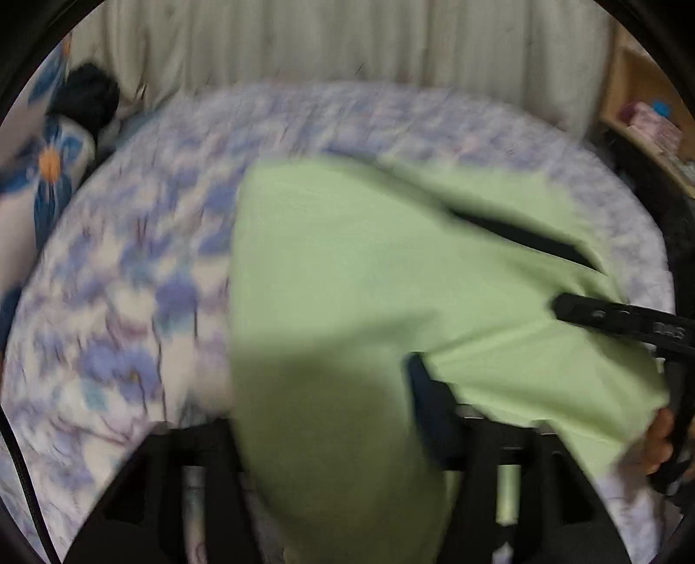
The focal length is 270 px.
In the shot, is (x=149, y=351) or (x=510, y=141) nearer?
(x=149, y=351)

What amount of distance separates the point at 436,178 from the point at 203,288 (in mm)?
232

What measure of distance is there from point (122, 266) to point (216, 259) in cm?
8.8

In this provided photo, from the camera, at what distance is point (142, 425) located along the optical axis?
0.335 ft

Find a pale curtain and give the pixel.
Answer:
(348, 48)

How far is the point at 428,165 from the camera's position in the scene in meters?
0.258

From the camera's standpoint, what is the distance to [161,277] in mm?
157

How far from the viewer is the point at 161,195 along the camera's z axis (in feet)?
0.677

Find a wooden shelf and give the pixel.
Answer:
(643, 96)

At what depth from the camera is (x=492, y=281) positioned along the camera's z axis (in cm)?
16.9

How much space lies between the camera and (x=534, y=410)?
11.8 cm

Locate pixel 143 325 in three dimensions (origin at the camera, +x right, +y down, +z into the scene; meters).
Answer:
(-0.130, 0.020, 0.136)

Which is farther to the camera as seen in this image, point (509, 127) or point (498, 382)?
point (509, 127)

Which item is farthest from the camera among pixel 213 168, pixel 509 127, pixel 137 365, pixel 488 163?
pixel 509 127

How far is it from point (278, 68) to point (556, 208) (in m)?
0.914

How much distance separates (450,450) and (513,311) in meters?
0.128

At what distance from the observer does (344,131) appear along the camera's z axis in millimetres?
297

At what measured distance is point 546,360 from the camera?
0.138m

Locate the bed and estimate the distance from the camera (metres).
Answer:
(130, 269), 0.157 metres

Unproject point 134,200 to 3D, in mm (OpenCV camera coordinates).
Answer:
(-219, -98, 201)

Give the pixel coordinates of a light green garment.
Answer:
(348, 278)
